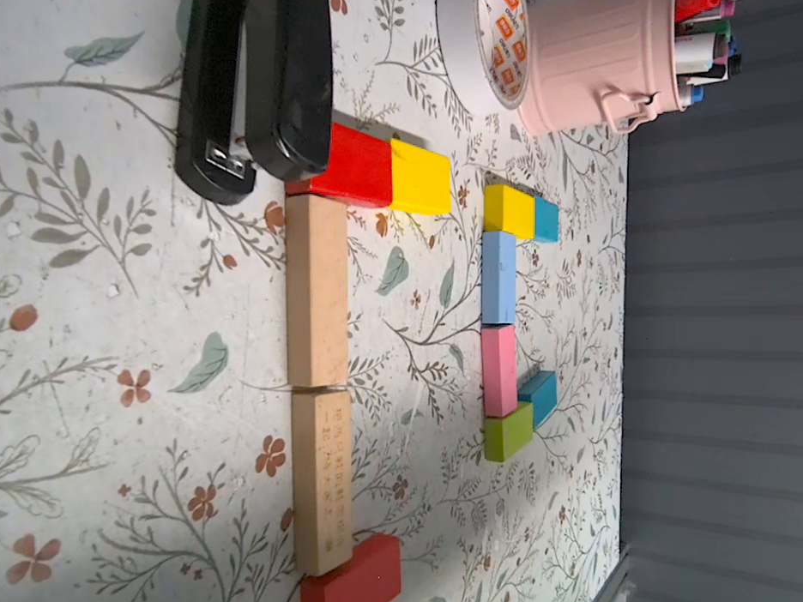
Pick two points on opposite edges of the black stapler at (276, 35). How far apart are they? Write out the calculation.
Actual span ≈ 4.9 cm
Edge pixels: (189, 27), (330, 40)
Apparent span = √((330 - 189)² + (40 - 27)²) = 142 px
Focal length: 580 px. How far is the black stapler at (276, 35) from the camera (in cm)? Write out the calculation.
Depth = focal length × actual span / apparent span = 580 × 4.9 / 142 = 20.0 cm
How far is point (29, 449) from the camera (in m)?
0.162
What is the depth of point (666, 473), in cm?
83.0
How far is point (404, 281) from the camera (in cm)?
32.4
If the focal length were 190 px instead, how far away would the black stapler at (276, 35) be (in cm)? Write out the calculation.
Depth = focal length × actual span / apparent span = 190 × 4.9 / 142 = 6.6 cm
